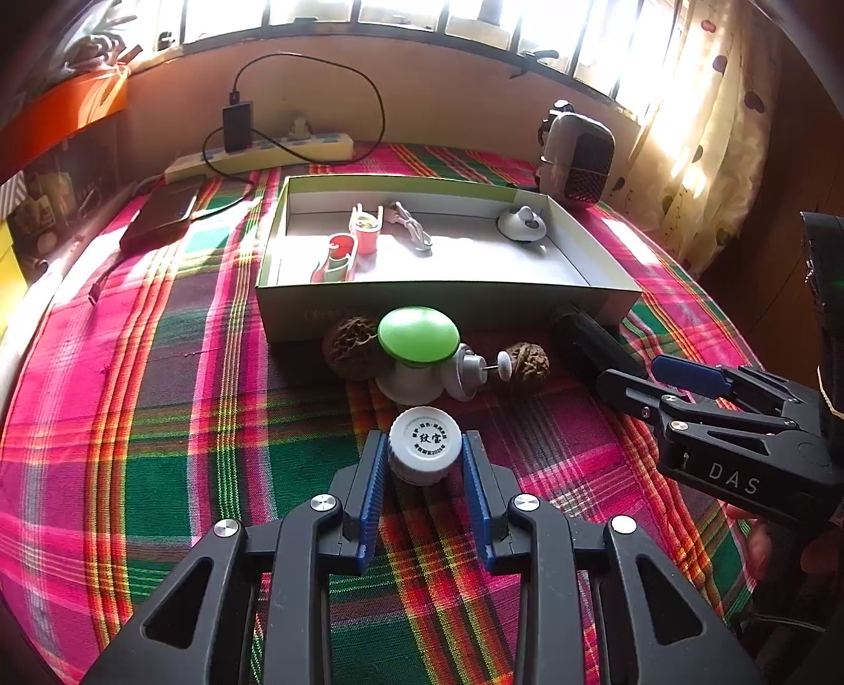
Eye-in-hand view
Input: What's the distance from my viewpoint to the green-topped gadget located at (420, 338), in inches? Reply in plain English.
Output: Measured from the camera, the green-topped gadget located at (420, 338) is 5.1 inches away.
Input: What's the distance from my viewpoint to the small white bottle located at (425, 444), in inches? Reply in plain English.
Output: Measured from the camera, the small white bottle located at (425, 444) is 4.4 inches away.
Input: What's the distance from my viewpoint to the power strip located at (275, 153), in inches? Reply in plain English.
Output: Measured from the camera, the power strip located at (275, 153) is 12.5 inches away.
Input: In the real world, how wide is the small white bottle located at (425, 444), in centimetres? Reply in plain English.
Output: The span of the small white bottle located at (425, 444) from edge to edge is 2.5 centimetres.
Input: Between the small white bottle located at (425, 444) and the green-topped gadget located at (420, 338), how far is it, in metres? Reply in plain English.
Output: A string stretched from the green-topped gadget located at (420, 338) to the small white bottle located at (425, 444) would measure 0.042 metres.
